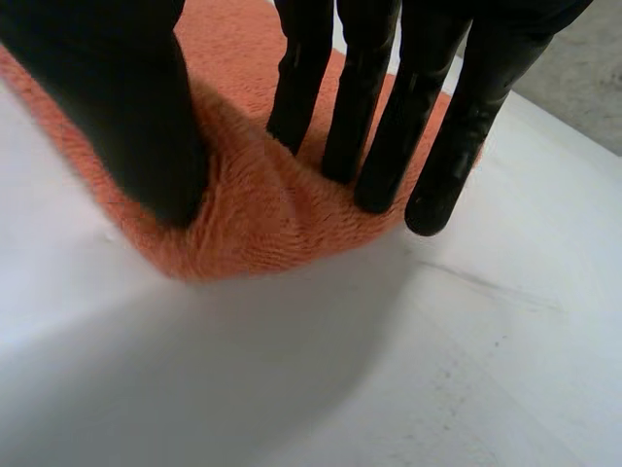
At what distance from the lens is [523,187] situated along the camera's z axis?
270 mm

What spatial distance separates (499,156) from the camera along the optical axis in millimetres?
301

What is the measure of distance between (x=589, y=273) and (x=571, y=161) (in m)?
0.233

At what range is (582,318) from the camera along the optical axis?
0.180 metres

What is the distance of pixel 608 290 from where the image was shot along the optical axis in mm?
203

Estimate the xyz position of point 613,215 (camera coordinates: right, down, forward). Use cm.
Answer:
(24.8, -1.2, 30.7)

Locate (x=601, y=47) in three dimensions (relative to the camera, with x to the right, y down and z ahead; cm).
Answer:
(38.4, -23.9, 49.6)

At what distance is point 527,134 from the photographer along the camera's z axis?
39.1 centimetres

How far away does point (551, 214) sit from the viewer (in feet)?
0.825

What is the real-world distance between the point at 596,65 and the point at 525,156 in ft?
1.005

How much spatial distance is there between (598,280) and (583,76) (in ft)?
1.469

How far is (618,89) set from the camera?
0.498m

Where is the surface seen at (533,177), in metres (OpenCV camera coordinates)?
(0.174, -0.041, 0.294)

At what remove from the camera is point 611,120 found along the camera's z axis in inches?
20.12

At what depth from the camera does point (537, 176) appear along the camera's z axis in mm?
300
